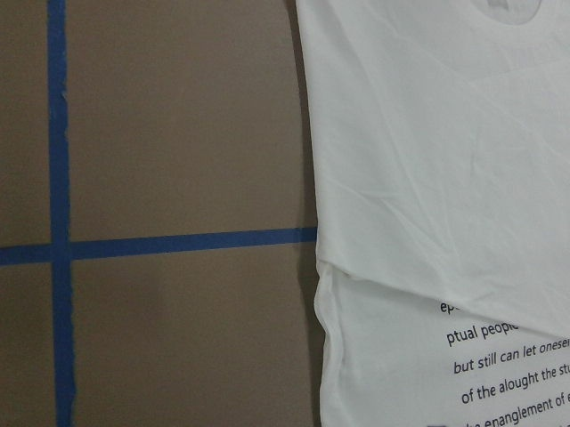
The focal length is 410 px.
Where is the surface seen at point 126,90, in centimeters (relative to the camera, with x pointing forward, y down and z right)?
(25.5, -7.8, -9.8)

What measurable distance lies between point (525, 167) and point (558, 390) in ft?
0.624

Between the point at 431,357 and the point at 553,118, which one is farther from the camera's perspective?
the point at 553,118

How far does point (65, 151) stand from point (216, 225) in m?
0.095

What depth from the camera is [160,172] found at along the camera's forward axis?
25.3 centimetres

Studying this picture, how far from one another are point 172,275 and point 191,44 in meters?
0.154

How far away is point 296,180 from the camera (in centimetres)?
28.7

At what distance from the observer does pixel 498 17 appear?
0.409m

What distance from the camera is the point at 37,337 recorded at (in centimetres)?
21.2

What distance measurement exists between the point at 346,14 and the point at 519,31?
20.5 centimetres

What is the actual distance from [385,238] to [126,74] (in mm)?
204

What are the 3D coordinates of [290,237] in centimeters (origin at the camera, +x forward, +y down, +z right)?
(27.6, 1.5, 0.4)

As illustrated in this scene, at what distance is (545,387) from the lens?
1.088 feet

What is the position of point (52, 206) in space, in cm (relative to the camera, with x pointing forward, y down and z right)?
(22.7, -0.5, -12.7)

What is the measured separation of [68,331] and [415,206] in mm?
245

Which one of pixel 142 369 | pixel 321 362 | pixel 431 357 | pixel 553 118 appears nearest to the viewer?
pixel 142 369

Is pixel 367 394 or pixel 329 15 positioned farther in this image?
pixel 329 15

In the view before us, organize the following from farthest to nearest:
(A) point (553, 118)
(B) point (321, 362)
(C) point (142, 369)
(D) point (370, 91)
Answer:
(A) point (553, 118)
(D) point (370, 91)
(B) point (321, 362)
(C) point (142, 369)

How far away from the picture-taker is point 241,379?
9.66 inches

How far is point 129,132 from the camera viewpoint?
0.822 ft

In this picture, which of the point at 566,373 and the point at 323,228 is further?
the point at 566,373

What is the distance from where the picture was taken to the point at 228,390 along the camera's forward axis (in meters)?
0.241

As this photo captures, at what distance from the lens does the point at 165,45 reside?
0.271 metres
